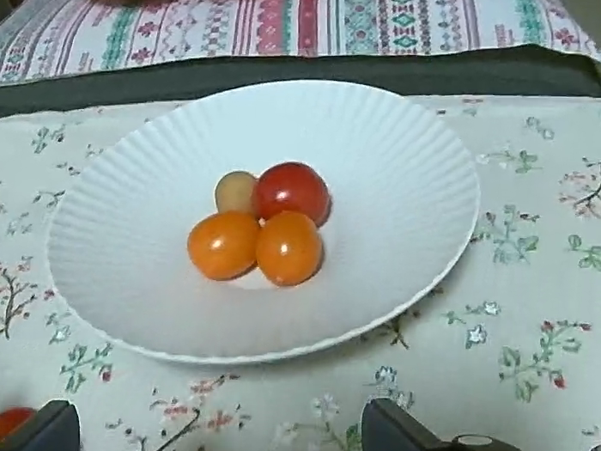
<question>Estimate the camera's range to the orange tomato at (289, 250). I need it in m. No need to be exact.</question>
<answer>0.29 metres.</answer>
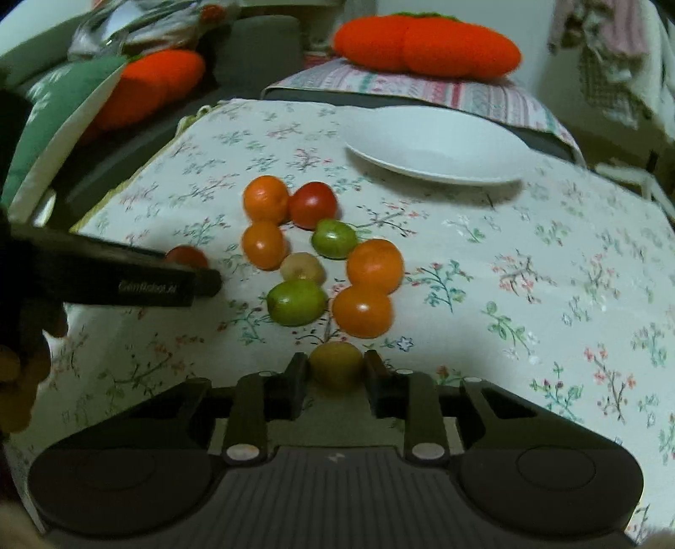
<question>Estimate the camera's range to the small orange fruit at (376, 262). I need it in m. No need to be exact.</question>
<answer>0.19 metres.</answer>
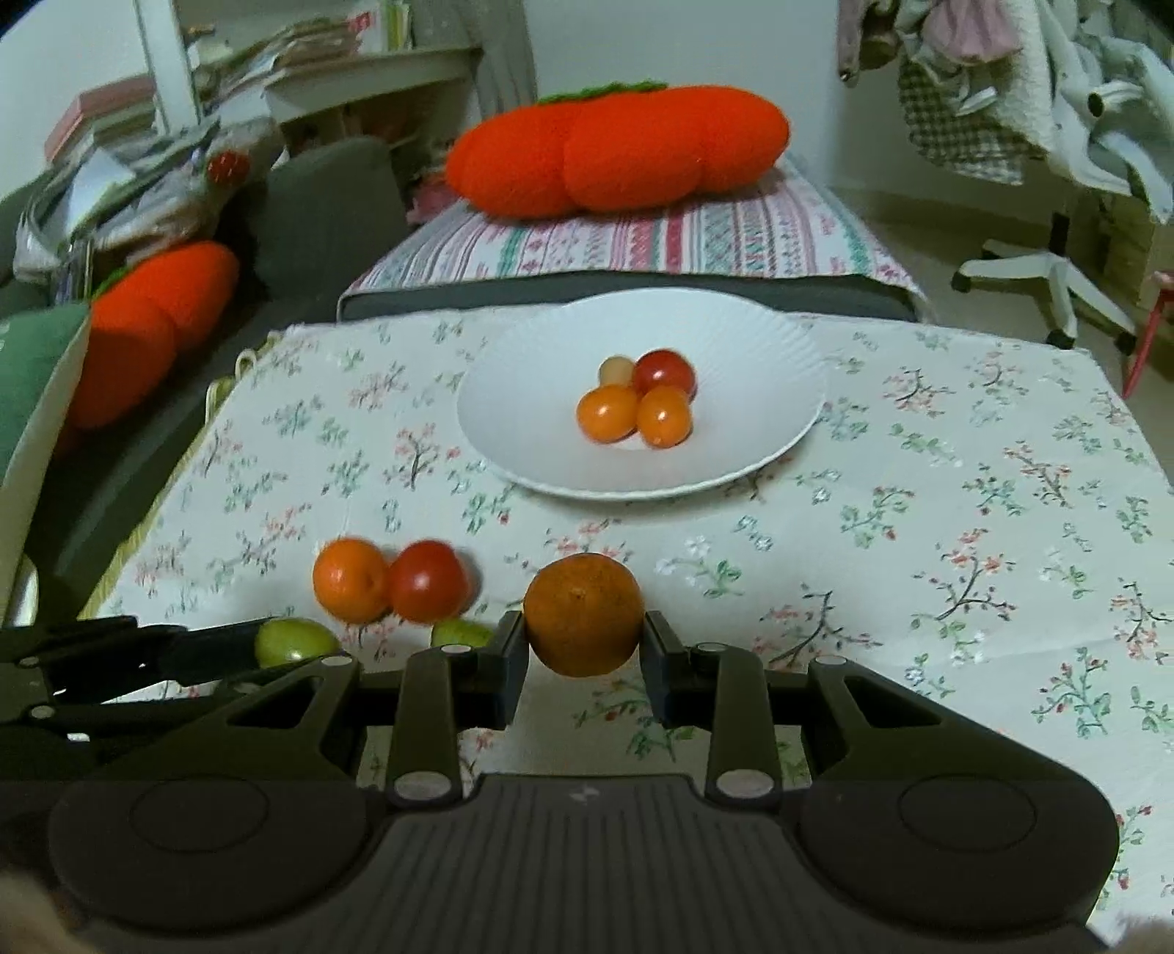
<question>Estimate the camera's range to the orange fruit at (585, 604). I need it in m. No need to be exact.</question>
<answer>0.13 metres.</answer>
